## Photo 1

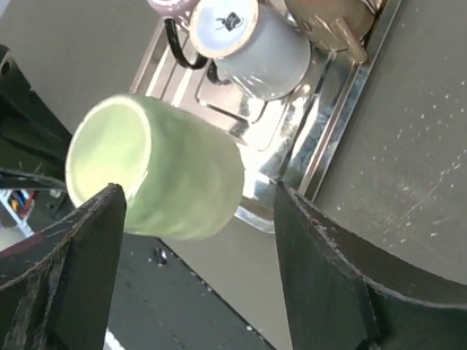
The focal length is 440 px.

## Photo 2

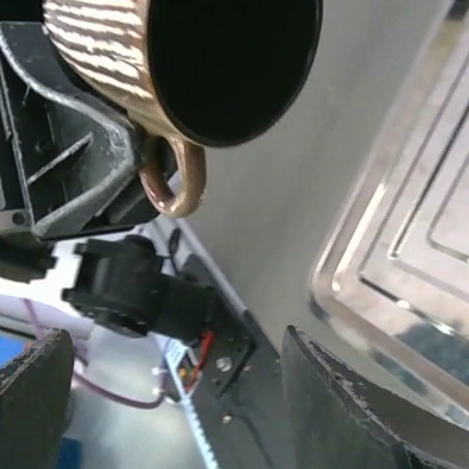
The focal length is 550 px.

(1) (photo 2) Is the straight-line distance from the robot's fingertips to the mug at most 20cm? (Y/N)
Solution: Y
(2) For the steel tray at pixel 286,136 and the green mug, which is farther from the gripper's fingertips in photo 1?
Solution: the steel tray
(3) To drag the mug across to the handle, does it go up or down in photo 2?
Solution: down
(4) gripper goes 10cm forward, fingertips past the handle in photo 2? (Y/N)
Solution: Y
